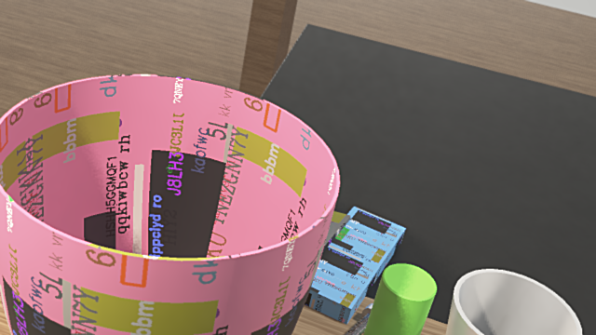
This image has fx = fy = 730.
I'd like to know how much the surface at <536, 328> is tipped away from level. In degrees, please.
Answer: 81 deg
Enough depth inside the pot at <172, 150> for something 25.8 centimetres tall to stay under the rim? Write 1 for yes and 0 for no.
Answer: 0
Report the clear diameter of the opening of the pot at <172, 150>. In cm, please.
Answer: 17.6 centimetres
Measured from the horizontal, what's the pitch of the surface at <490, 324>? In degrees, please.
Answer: 82 deg
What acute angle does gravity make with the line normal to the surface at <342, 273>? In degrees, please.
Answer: 0 deg
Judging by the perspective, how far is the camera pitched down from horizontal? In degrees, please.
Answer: 31 deg
